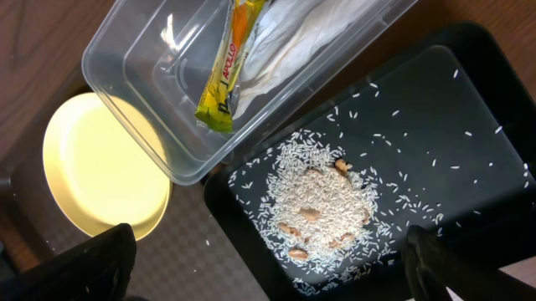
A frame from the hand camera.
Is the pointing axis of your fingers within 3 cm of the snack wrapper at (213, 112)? No
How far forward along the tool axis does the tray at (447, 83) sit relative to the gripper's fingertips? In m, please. 0.163 m more.
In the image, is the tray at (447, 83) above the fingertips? Yes.
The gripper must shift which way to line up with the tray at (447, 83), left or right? Right, I think.
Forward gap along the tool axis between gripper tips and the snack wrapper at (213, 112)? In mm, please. Around 161 mm forward.
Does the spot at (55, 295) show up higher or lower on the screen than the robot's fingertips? The spot at (55, 295) is lower in the image.
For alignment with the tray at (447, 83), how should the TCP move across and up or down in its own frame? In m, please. Shift 0.155 m right and 0.027 m up.
